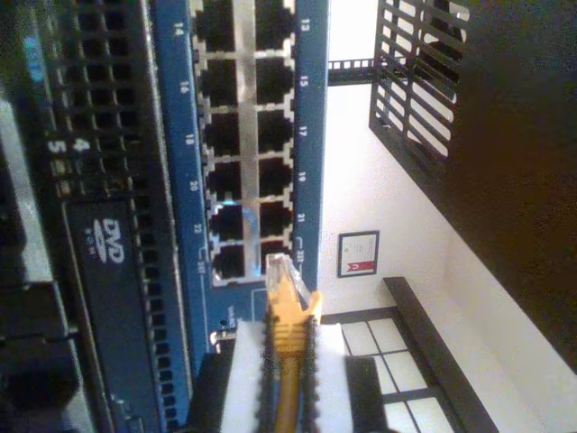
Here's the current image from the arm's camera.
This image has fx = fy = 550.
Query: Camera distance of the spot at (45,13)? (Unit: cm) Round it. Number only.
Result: 11
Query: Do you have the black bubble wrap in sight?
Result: no
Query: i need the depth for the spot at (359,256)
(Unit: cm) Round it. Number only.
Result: 354
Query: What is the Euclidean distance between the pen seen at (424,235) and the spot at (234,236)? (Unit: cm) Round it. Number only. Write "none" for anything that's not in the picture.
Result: none
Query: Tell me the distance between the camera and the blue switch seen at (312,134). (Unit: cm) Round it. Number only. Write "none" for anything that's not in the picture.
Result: 15
